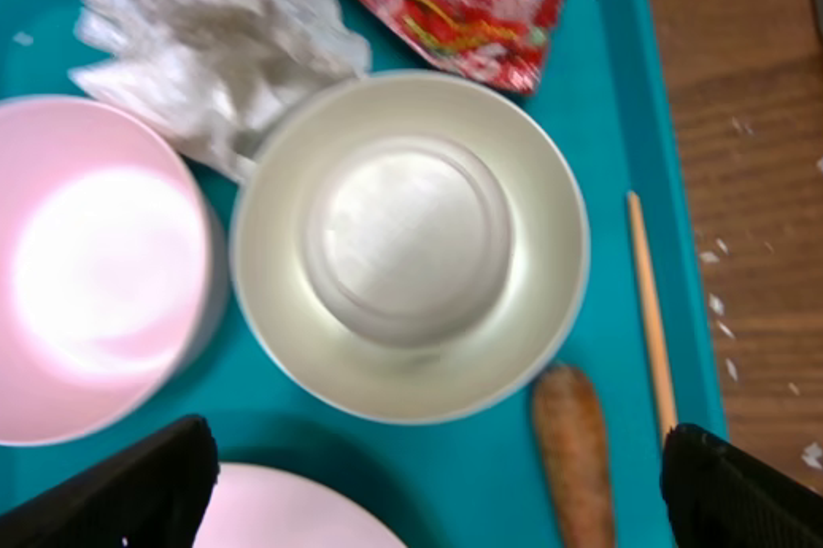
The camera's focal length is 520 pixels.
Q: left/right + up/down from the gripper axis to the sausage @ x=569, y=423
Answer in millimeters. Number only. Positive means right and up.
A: (48, -64)
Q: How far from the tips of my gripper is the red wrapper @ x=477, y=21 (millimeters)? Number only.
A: 181
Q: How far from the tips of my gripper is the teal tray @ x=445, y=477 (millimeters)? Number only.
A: 128
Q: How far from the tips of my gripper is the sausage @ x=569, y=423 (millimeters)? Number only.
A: 109
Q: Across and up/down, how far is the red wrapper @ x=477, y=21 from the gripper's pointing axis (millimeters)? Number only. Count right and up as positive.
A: (16, 68)
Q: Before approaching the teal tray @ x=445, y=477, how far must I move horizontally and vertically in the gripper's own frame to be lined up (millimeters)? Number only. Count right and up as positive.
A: (3, -99)
